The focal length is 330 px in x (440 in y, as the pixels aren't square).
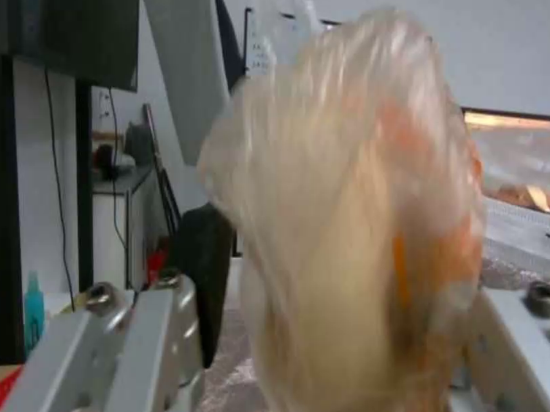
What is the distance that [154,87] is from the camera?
260.9 cm

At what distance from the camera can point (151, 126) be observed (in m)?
2.58

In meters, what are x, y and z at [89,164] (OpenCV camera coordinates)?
(-0.683, -0.115, 1.215)

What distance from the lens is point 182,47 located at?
1534mm

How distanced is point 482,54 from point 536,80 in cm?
59.6

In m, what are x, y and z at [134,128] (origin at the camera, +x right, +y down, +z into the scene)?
(-1.022, -0.428, 2.411)

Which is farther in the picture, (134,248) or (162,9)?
(134,248)

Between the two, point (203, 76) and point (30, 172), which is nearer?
point (30, 172)

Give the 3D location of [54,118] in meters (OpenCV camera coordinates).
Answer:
(-0.740, -0.222, 1.106)

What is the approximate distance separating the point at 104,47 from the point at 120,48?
174mm

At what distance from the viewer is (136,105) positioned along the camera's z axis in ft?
8.33

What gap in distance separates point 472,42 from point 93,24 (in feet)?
10.21

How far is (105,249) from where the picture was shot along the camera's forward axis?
1656 millimetres

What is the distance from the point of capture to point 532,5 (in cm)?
292.1

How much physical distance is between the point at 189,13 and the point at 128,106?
4.375 ft

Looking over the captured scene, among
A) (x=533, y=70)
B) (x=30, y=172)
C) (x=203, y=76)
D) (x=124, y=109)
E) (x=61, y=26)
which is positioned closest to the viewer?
(x=61, y=26)

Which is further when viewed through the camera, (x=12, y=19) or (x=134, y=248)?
(x=134, y=248)

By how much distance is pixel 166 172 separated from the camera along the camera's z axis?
8.963ft

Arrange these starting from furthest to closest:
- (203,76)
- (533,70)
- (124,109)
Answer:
(533,70), (124,109), (203,76)

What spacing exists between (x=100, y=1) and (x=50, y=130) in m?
0.38

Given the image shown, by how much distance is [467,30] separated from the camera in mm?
2890

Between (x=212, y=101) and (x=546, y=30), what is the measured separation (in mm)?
3239

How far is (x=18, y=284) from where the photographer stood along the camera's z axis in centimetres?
73.1
